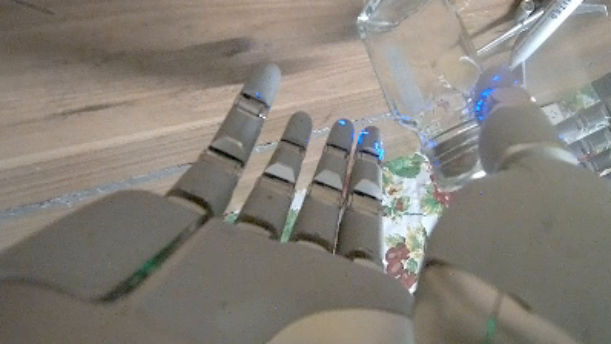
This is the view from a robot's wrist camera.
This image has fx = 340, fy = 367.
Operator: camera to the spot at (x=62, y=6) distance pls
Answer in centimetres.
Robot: Around 12.7 cm.
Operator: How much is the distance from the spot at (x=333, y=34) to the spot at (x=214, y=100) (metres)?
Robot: Around 0.081 m, point to point.
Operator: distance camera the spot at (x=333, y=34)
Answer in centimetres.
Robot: 18.9 cm or so.
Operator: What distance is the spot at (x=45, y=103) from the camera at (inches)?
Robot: About 6.8 in.
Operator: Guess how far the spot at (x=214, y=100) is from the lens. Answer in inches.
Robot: About 8.5 in from the camera.
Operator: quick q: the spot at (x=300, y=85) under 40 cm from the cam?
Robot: Yes
